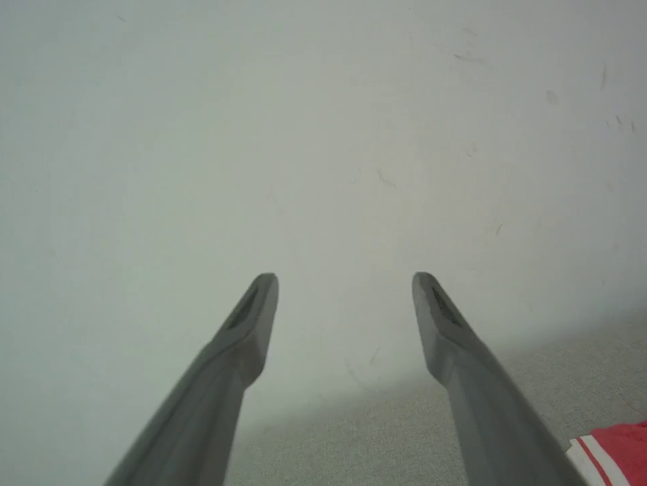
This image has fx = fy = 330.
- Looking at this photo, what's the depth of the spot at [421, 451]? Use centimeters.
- 30.3 cm
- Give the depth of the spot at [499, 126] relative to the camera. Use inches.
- 13.2 in
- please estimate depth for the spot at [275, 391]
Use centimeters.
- 48.0 cm
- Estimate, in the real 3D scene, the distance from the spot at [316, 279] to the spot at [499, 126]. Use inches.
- 10.6 in
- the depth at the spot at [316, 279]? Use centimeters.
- 41.1 cm
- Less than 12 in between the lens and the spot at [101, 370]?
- no
